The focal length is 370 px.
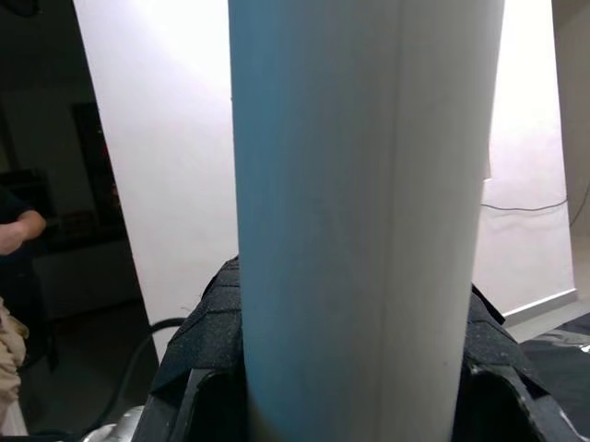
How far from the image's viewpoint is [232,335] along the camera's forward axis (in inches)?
2.56

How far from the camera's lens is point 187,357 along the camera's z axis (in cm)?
6.3

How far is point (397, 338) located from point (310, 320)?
0.014 metres

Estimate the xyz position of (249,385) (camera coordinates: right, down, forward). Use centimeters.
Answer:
(-0.8, 2.8, 6.1)

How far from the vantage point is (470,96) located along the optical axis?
0.053 metres

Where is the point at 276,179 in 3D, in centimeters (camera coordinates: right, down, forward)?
(-0.3, -0.5, 5.6)

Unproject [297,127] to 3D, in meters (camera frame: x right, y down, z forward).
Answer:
(0.000, -0.012, 0.053)

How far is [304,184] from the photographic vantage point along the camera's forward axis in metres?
0.054

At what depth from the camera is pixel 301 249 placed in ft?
0.185

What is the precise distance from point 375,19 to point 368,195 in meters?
0.023

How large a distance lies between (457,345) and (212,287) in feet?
0.159

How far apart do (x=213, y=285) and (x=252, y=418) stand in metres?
0.029

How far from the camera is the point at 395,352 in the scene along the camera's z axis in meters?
0.057

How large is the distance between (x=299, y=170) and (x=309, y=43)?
0.017m

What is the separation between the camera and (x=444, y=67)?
5.0 centimetres

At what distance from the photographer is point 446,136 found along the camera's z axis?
2.08 inches

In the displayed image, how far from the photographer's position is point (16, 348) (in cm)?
104.9
